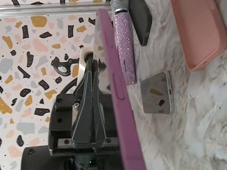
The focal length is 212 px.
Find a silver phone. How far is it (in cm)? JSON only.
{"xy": [156, 92], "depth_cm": 42.1}
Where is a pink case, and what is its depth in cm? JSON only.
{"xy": [195, 7], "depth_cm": 26.6}
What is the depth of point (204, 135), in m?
0.274
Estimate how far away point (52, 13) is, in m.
0.888
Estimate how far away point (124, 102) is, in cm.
8.9
